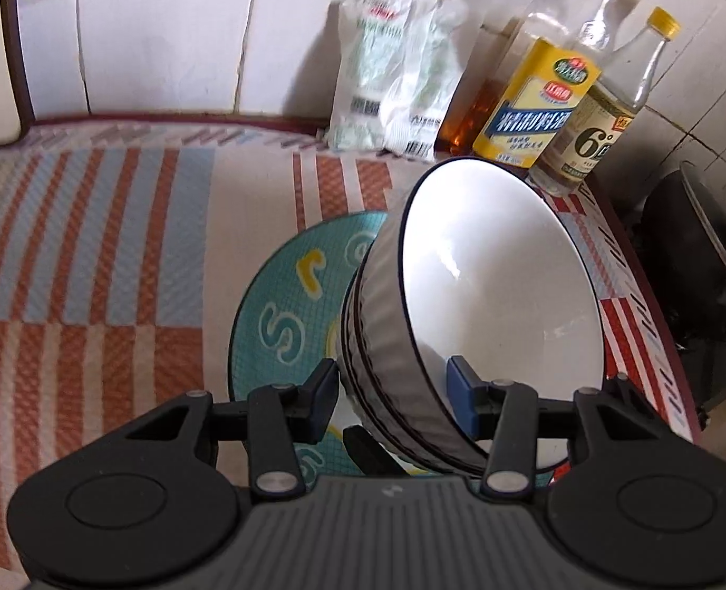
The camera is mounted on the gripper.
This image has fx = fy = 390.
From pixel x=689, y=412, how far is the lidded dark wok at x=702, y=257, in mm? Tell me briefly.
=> Best guess: 178 millimetres.
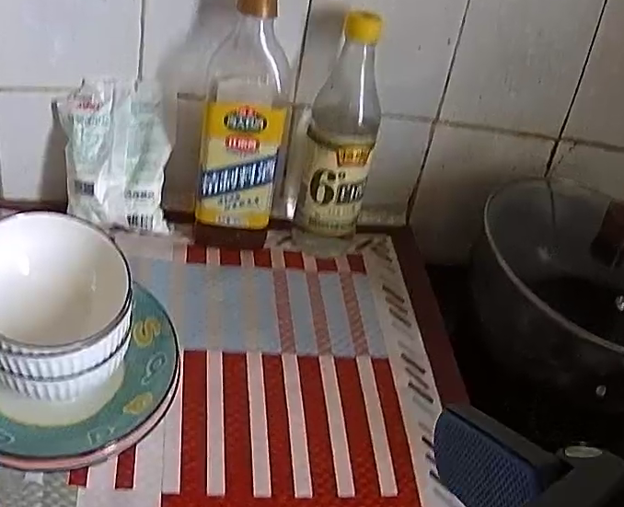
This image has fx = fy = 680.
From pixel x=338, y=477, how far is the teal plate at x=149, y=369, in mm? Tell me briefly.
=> Best guess: 168 millimetres.
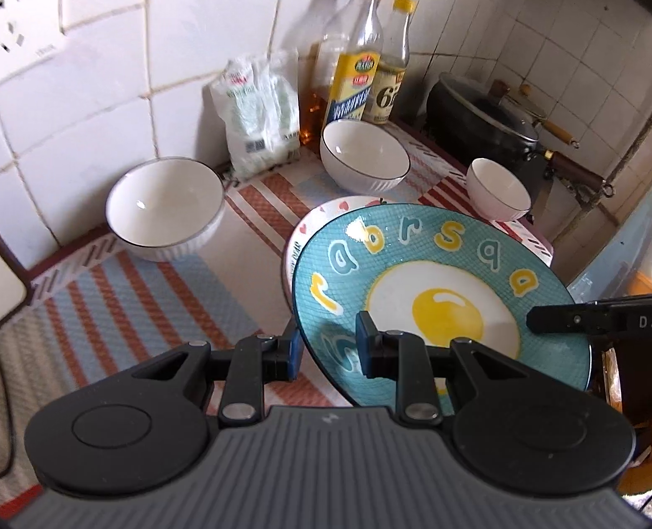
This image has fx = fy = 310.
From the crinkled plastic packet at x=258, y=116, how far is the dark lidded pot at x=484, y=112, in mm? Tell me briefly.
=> Best guess: 413 millimetres.
